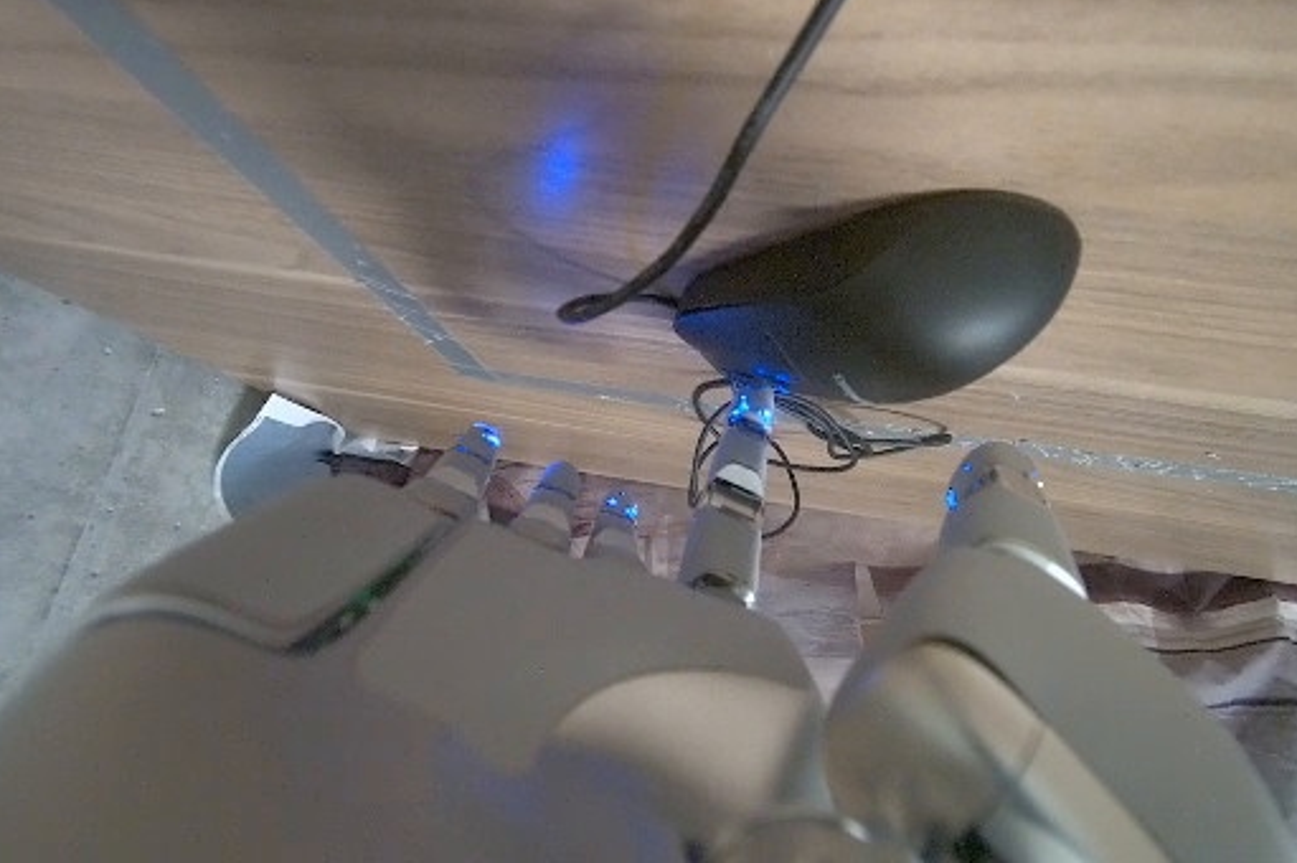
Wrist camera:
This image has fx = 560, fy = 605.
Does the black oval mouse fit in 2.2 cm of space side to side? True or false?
False.
